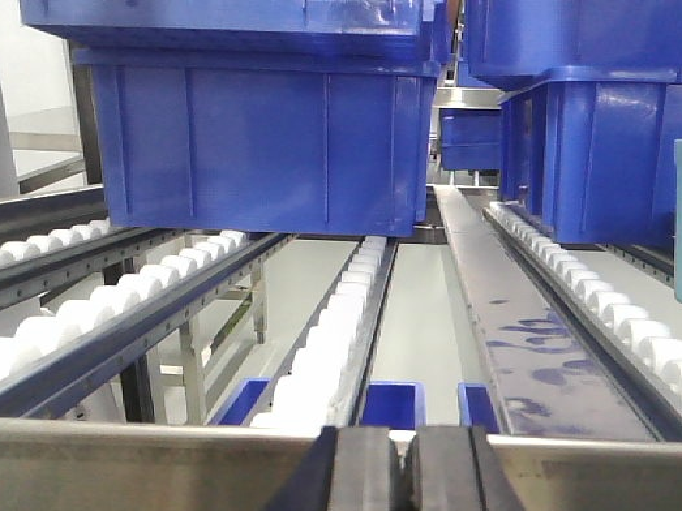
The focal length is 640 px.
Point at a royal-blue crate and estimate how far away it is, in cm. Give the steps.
Position in the image: (221, 140)
Opposite edges: (100, 135), (427, 150)
Span in the image = sqrt((427 - 100)^2 + (150 - 135)^2) = 327 px
Real span ≈ 32.9 cm
Depth = focal length * real span / span in the image = 640 * 32.9 / 327 = 64.4 cm
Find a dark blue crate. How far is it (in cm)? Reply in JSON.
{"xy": [607, 131], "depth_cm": 60.9}
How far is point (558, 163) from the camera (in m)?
0.640
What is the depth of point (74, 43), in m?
0.644
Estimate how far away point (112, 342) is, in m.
0.354
